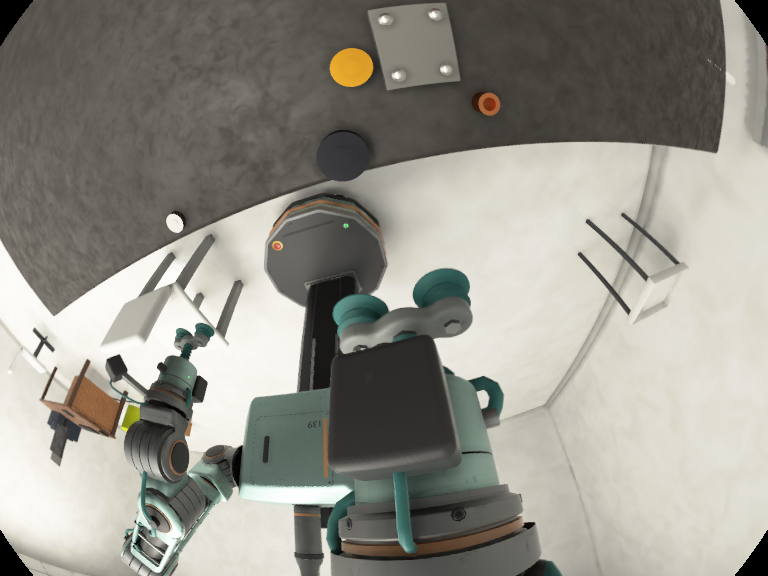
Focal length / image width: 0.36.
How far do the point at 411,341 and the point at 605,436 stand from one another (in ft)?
12.406

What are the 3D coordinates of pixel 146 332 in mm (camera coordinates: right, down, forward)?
(-854, 160, 713)

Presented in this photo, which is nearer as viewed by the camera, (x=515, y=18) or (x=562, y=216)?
(x=515, y=18)

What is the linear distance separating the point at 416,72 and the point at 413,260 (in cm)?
123.5

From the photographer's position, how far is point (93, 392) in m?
1.866

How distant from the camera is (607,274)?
1.832 m

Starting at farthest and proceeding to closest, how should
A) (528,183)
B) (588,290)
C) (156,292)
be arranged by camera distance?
(588,290) → (528,183) → (156,292)

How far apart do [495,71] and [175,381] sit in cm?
66.2

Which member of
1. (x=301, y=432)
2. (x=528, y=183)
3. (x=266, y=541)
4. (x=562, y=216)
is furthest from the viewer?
(x=266, y=541)

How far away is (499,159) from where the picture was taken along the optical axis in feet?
3.837

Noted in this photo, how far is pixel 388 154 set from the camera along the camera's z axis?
1.406 ft

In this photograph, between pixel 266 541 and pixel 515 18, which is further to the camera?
pixel 266 541

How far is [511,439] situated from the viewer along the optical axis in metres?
3.582

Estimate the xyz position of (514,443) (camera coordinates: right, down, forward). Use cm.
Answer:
(207.5, 247.3, 351.8)

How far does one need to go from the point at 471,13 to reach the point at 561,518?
197.51 inches

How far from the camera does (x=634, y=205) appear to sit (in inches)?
54.08

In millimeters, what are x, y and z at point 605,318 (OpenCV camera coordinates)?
(2259, 311, 2137)

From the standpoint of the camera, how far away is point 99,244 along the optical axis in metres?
0.424

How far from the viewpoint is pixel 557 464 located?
3025mm

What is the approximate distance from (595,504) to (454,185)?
4.421 m

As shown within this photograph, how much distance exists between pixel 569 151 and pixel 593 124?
3.368 feet

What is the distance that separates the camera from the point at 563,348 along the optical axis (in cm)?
254.6

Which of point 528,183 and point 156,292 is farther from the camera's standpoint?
point 528,183
